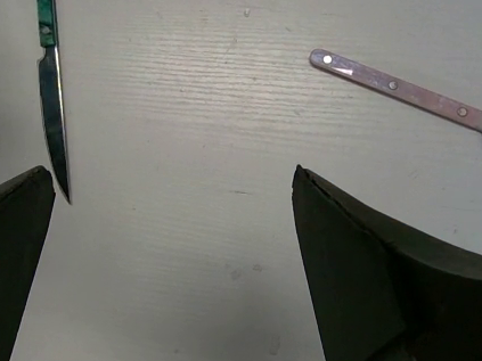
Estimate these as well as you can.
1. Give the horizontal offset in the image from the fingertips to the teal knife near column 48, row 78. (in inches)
Left by 4.1 inches.
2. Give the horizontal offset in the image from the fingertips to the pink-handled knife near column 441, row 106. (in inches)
Right by 6.7 inches.
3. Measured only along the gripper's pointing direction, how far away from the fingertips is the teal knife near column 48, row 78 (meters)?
0.164 meters.
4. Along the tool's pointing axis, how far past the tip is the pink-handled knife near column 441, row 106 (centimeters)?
11.6 centimeters.
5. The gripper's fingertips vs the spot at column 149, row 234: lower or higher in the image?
Higher.
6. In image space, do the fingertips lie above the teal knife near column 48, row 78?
No.
